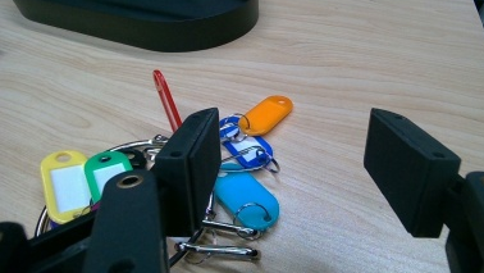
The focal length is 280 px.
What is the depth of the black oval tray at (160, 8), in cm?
28.8
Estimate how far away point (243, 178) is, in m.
0.152
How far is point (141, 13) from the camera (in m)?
0.310
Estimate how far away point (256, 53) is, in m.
0.255
